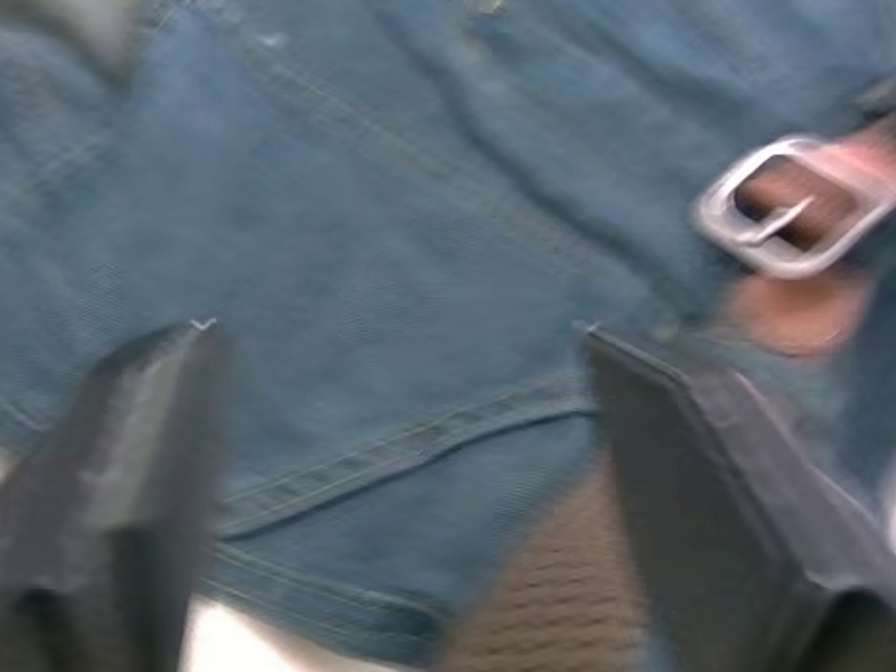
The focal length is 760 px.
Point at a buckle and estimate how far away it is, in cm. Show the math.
Location: (757, 242)
Opposite edges: (739, 260), (840, 159)
Span in the image = √((840 - 739)² + (260 - 159)²) = 143 px
Real span ≈ 4.5 cm
Depth = focal length × real span / span in the image = 760 × 4.5 / 143 = 23.9 cm
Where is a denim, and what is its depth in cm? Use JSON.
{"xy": [389, 109], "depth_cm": 25.4}
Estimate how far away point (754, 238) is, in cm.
23.0
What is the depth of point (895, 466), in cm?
22.7
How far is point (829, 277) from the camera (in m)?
0.226
